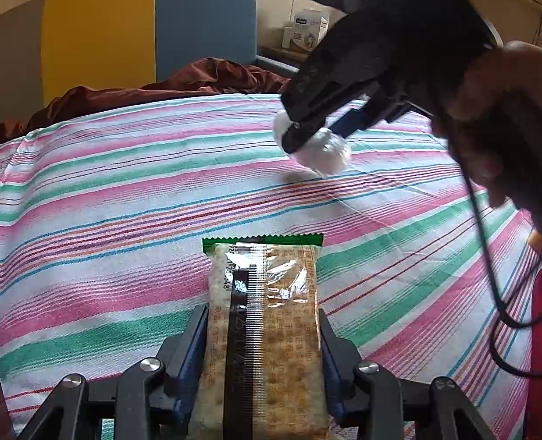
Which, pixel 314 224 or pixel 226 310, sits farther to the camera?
pixel 314 224

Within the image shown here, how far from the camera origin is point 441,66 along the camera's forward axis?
0.308 ft

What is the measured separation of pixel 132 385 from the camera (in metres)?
0.058

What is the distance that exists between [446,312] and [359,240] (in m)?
0.080

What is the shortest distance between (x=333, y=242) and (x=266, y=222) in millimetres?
47

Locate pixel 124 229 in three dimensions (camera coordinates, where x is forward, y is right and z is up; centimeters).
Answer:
(15.2, -9.2, -0.5)

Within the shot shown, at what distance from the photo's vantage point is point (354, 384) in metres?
0.068

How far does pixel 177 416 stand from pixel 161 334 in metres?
0.057

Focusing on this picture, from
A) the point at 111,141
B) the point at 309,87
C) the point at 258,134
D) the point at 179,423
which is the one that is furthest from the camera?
the point at 258,134

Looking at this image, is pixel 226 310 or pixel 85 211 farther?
pixel 85 211

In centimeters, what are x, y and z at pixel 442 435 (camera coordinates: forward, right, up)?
(4.1, 4.5, -5.2)

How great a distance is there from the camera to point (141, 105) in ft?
1.076

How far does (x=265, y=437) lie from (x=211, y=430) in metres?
0.017

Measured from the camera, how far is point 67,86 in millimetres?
570

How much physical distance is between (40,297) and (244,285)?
0.377 ft

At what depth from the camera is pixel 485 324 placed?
138 mm

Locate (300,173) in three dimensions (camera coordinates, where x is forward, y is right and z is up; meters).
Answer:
(0.239, 0.026, 0.042)

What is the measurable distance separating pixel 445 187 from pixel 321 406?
0.323 m

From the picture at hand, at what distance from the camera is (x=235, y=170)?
0.224 metres

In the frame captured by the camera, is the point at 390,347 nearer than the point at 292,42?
Yes

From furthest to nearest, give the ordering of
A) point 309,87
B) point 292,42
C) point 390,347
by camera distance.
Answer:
point 292,42, point 309,87, point 390,347

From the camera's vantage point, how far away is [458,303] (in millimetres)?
150

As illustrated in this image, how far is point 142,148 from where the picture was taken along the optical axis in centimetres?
23.3
